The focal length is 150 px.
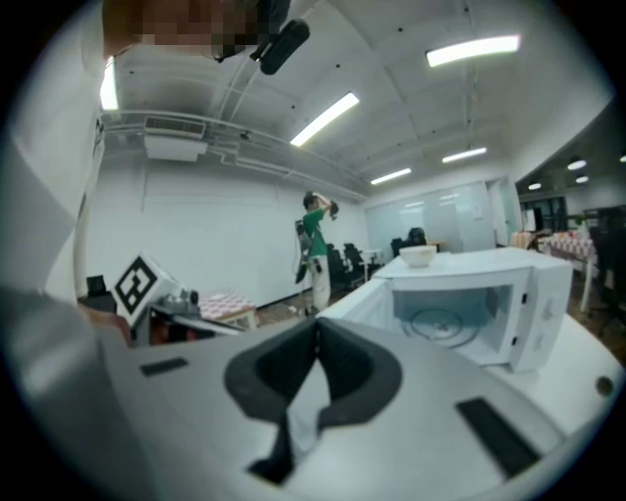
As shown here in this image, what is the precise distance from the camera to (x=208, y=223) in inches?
91.82

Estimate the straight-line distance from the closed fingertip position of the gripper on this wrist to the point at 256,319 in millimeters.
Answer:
1122

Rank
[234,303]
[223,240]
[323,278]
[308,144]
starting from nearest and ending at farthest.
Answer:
[234,303] < [323,278] < [223,240] < [308,144]

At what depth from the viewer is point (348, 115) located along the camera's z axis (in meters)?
2.586

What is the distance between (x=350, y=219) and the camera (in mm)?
5319

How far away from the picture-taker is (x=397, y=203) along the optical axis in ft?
16.238

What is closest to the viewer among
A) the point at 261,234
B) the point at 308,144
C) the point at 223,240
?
the point at 223,240

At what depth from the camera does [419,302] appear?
48.5cm

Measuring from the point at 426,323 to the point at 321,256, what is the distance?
1.438 metres

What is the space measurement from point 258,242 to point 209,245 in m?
0.967

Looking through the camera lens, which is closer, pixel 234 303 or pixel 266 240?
pixel 234 303

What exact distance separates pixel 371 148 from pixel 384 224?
2773mm

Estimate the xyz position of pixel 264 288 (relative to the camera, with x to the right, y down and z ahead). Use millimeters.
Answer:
(-1095, 860, 2922)

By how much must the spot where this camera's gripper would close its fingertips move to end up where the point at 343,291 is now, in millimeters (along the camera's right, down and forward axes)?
(594, 912, 3016)

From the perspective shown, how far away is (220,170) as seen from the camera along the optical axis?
2514mm

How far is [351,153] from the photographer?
13.421 feet

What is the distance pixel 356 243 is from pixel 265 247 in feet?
11.390

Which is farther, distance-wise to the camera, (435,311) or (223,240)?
(223,240)

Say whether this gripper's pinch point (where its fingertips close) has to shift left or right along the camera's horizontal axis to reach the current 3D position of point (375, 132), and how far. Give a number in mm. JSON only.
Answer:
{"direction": "right", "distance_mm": 1533}

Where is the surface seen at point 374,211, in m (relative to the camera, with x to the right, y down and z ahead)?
(2.307, -1.424, 5.648)

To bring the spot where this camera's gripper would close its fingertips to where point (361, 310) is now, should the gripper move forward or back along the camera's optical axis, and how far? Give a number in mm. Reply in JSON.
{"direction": "forward", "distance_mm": 149}

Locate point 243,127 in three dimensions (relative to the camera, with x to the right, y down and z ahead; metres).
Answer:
(-1.103, -1.783, 1.706)

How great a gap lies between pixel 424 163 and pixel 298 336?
616.3cm

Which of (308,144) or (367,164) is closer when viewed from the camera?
(308,144)

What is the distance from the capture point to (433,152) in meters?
3.596

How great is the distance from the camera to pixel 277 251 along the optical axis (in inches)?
127.52

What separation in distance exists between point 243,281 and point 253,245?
76.0 cm
